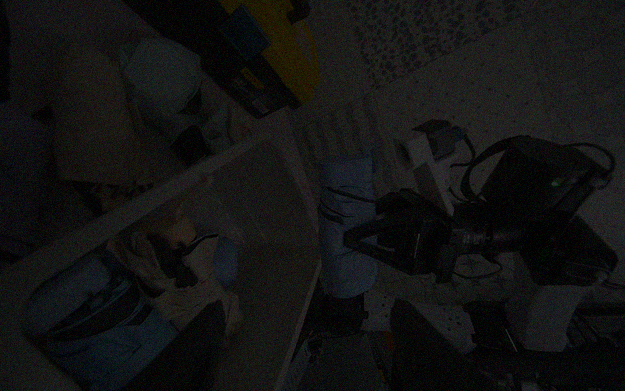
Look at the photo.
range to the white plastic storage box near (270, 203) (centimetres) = 37.0
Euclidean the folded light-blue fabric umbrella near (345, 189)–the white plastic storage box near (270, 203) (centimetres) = 17.6
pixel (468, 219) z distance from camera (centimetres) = 23.8
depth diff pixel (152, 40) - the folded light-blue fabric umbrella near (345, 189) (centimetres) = 4.8
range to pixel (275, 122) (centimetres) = 63.2
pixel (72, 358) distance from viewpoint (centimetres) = 16.4
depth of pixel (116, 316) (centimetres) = 18.3
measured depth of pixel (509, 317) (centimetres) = 34.8
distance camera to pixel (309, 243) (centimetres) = 38.1
